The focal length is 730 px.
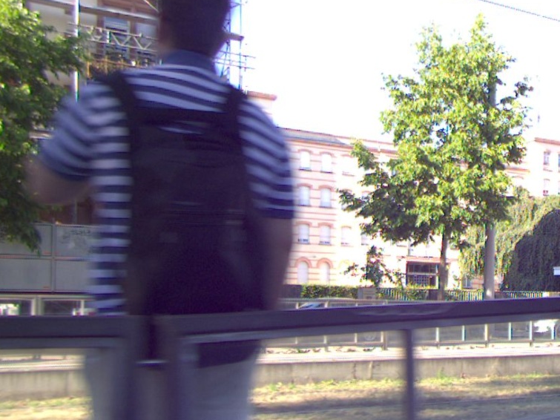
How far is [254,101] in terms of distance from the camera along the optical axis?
188 cm

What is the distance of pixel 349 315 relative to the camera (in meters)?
1.77

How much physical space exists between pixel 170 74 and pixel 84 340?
2.24ft

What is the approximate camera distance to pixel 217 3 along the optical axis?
1903 millimetres

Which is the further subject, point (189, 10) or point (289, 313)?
point (189, 10)

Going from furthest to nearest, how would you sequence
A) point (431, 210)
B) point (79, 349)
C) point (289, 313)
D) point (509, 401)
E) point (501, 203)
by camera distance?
point (501, 203) > point (431, 210) > point (509, 401) > point (289, 313) > point (79, 349)

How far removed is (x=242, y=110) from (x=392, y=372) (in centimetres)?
74

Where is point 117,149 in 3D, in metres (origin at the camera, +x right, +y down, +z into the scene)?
(-0.34, -0.12, 1.72)

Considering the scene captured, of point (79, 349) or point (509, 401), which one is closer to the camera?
point (79, 349)

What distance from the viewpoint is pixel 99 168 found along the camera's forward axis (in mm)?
1837

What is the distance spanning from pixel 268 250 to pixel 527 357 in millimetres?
11546

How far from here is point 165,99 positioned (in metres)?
1.85

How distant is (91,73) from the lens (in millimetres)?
1831

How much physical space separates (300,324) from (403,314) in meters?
0.28

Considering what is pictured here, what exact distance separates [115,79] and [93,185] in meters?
0.25

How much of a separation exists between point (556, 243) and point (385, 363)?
158ft

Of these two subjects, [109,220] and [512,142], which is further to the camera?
[512,142]

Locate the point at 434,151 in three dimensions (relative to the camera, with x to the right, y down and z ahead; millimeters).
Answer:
(5323, -1929, 24915)

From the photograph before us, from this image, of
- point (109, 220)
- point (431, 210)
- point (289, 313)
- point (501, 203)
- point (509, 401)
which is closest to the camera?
point (289, 313)

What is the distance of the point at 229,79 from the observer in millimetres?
1835

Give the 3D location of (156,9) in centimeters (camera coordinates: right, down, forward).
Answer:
(-28, -46, 194)

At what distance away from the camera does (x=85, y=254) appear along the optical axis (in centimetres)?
183

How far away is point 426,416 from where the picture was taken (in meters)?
7.56
